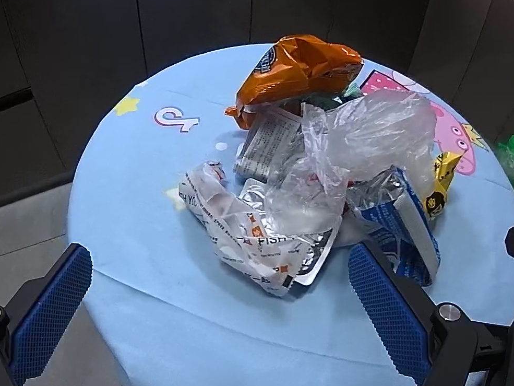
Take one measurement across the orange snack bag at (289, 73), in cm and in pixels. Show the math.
Physical size ≈ 5.5 cm
Edge pixels: (277, 41), (299, 99)
Apparent size = sqrt((299 - 277)^2 + (99 - 41)^2) = 62 px
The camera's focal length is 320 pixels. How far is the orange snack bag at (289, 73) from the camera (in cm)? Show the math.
Distance = focal length * physical size / apparent size = 320 * 5.5 / 62 = 28.4 cm
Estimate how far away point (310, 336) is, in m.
0.215
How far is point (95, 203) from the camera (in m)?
0.303
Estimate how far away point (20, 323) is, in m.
0.064
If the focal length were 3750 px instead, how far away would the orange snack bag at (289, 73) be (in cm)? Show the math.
Distance = focal length * physical size / apparent size = 3750 * 5.5 / 62 = 332.7 cm
